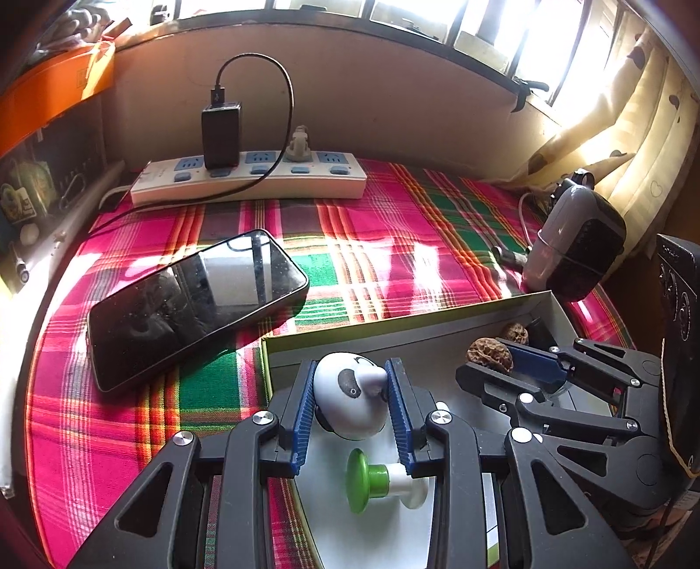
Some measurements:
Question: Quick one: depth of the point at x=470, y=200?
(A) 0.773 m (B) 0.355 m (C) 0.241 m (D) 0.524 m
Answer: (B)

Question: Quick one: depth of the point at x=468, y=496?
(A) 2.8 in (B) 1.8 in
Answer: (B)

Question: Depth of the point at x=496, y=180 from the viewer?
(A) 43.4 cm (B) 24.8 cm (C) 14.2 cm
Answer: (A)

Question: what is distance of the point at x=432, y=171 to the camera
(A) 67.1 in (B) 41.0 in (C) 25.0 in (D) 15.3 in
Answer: (D)

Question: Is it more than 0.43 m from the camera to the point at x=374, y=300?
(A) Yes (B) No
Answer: (B)

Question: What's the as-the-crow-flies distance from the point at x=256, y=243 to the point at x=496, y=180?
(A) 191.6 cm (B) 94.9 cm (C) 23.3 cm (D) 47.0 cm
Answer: (D)

